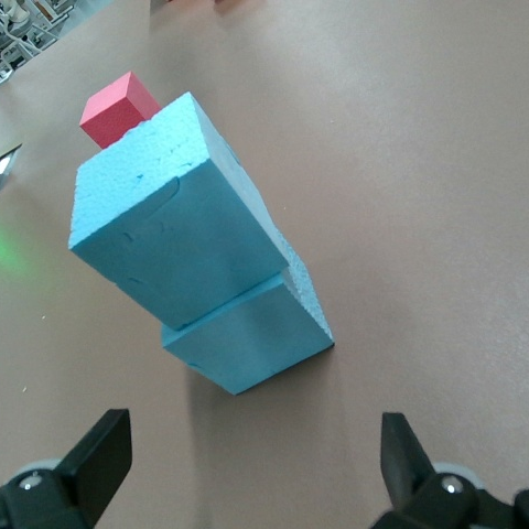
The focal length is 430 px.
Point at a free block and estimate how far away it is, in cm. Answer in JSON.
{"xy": [122, 104], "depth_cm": 42.0}
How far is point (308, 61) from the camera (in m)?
0.422
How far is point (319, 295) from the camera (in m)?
0.245
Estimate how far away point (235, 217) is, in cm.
15.6
